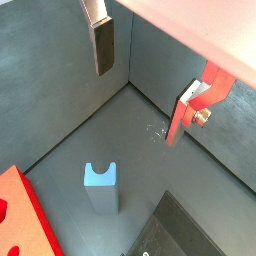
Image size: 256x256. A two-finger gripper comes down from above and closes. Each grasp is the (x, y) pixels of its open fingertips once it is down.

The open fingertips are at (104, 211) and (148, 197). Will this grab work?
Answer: No

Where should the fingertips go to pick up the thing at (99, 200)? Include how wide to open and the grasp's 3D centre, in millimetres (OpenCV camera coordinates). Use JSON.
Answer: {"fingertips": [[74, 194], [133, 176]], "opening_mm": 83, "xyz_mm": [-28, 59, 219]}

